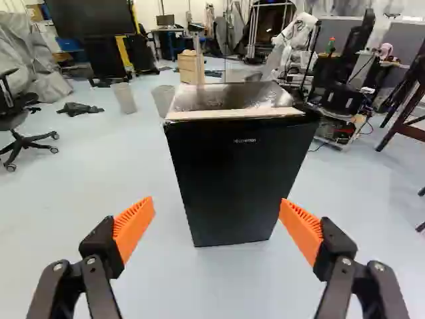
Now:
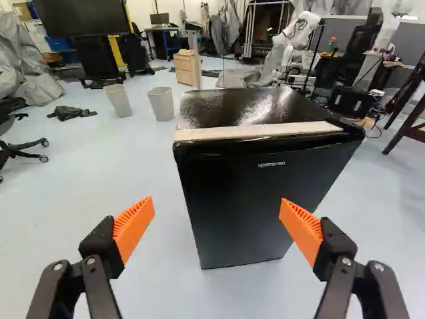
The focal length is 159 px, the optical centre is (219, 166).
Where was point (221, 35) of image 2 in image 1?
[226, 36]
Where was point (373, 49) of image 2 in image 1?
[366, 48]
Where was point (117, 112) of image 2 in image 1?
[123, 108]
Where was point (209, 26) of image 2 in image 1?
[214, 27]
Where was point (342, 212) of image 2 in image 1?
[330, 202]
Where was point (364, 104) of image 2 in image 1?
[355, 101]
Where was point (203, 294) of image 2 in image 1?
[195, 268]
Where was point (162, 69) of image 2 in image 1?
[167, 69]
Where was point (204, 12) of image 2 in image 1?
[209, 13]
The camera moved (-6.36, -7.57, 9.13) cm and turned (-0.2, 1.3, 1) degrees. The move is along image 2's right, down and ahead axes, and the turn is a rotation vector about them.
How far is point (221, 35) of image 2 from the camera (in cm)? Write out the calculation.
Match in image 1: (226, 36)
Lens distortion: small
Corrected for the turn = (226, 36) rotated by (0.2, -1.3, -1) degrees = (220, 35)
Disparity in x = 220 - 221 = -1 px, too small to triangulate
Estimated depth ≈ 676.0 cm
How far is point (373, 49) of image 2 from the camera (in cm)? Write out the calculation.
Match in image 1: (366, 48)
Lens distortion: too large to triangulate
Estimated depth ≈ 137.4 cm
